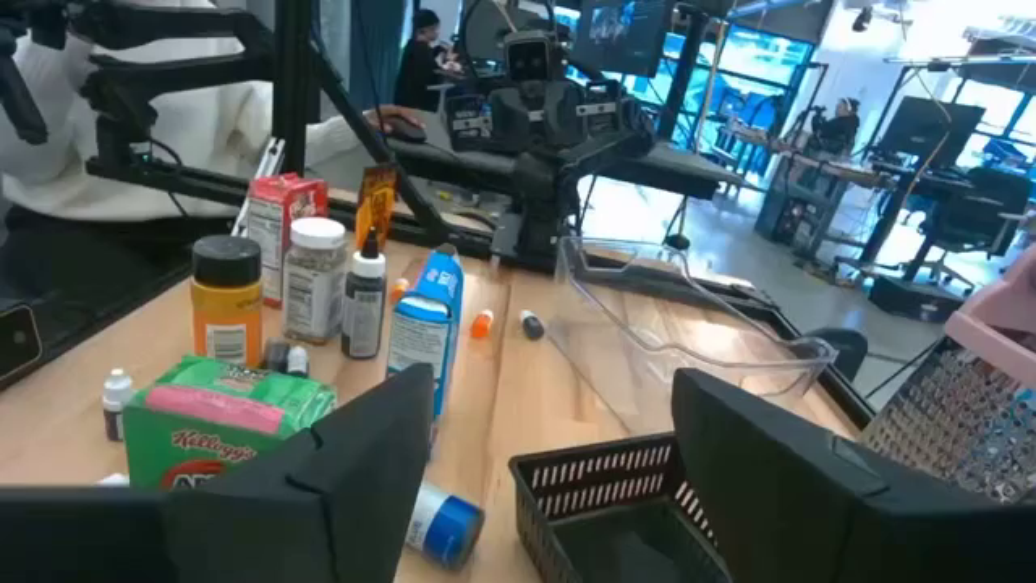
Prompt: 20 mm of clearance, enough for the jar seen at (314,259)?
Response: no

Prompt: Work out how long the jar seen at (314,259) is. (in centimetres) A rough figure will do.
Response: Around 11 cm, longest side.

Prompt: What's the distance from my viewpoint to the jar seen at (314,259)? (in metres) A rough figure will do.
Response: Somewhere near 0.43 m.

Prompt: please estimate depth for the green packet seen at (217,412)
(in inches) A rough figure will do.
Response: It's 8 in away.

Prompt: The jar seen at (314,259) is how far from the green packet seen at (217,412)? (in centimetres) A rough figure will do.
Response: Looks like 24 cm.

